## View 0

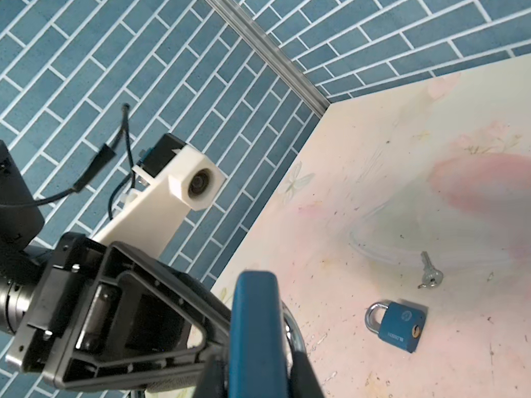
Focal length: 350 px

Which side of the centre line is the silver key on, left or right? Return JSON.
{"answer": "right"}
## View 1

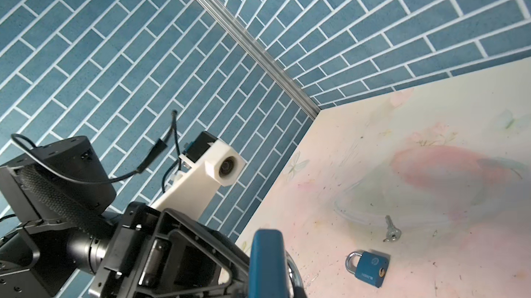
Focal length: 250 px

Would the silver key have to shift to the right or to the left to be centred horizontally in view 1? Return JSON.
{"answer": "left"}
